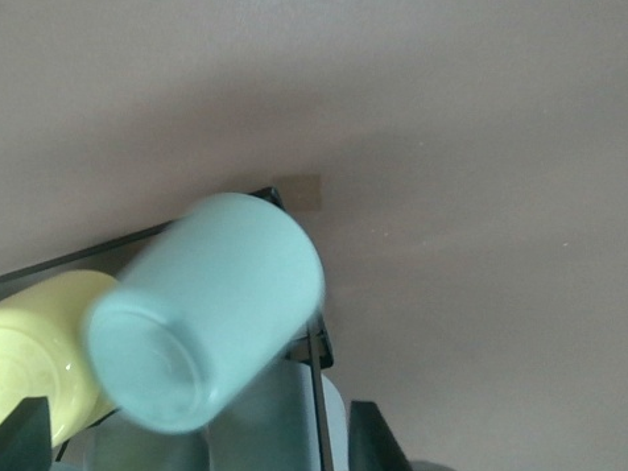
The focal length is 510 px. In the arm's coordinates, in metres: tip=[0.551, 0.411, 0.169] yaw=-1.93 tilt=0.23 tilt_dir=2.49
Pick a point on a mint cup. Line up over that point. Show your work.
Mint cup: pixel (202, 312)
Where the gripper would land: (209, 384)
Gap right in the picture ≈ -0.004 m
Gap up in the picture ≈ 0.021 m
Picture right, in the arm's axes = (cos(yaw), sin(yaw)) = (cos(-1.93), sin(-1.93)) = (-0.352, -0.936)
Picture up, in the arm's axes = (-sin(yaw), cos(yaw)) = (0.936, -0.352)
Move = gap right × picture right + gap up × picture up = -0.004 × (-0.352, -0.936) + 0.021 × (0.936, -0.352) = (0.021, -0.004) m
New position = tip + move = (0.551, 0.411) + (0.021, -0.004) = (0.572, 0.407) m
Distance to move = √(0.021² + (-0.004)²) = 0.021 m
Lined up before the move (within 0.02 m)? 0.021 ≥ 0.02, so no
